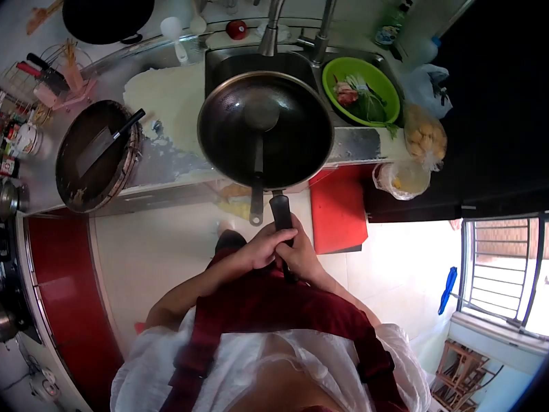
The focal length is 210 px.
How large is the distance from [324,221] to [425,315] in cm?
140.4

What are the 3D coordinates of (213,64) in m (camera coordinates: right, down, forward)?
(-0.203, -0.486, 0.589)

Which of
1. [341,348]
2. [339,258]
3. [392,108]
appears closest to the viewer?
[341,348]

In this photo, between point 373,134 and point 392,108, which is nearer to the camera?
point 373,134

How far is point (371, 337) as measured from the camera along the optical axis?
0.214 metres

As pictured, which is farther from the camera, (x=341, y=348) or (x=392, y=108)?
(x=392, y=108)

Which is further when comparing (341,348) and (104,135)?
(104,135)

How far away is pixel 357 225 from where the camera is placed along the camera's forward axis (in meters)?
1.363

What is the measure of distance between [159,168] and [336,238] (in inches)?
43.28

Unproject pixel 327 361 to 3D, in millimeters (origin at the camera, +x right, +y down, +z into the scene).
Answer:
(61, 170, 180)

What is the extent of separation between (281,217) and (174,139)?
38.6cm

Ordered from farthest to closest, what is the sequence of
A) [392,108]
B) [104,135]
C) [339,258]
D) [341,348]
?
[339,258]
[392,108]
[104,135]
[341,348]

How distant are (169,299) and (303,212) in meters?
1.070

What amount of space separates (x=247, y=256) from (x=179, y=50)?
71.5cm

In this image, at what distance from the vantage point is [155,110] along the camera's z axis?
21.12 inches

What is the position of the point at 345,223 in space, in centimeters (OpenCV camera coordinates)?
(46.5, 11.6, 133.3)

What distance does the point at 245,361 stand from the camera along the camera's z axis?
18.5cm

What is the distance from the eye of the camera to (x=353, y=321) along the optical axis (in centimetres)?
23.2

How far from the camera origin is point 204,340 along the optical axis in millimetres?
189

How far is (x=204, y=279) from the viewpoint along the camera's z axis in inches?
14.20

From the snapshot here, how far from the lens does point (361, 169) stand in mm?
1411

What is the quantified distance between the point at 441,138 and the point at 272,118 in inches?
21.20

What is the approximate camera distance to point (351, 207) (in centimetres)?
135.1
